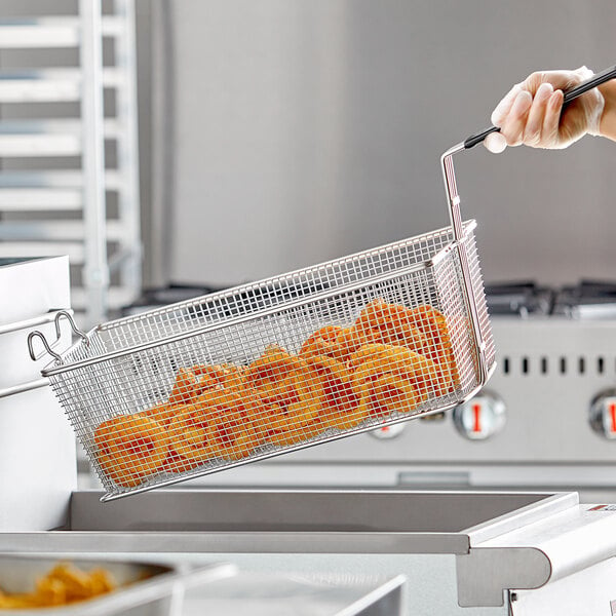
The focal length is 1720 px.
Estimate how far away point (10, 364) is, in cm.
142.7
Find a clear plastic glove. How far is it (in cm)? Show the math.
Location: (545, 112)
Edges: (484, 142), (601, 94)
Span in the image = √((601 - 484)² + (142 - 94)²) = 126 px
Actual span ≈ 10.1 cm
Depth = focal length · actual span / span in the image = 1720 · 10.1 / 126 = 137.9 cm
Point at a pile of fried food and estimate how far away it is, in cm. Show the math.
Location: (285, 395)
Edges: (98, 457), (449, 340)
Span in the image = √((449 - 98)² + (457 - 340)²) = 370 px
Actual span ≈ 29.1 cm
Depth = focal length · actual span / span in the image = 1720 · 29.1 / 370 = 135.3 cm
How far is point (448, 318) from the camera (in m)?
1.34
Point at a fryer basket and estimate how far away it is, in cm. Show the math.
Location: (283, 323)
Edges: (66, 406), (480, 286)
Span in the image = √((480 - 66)² + (406 - 286)²) = 431 px
Actual span ≈ 34.5 cm
Depth = focal length · actual span / span in the image = 1720 · 34.5 / 431 = 137.7 cm
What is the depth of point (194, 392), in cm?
137.5
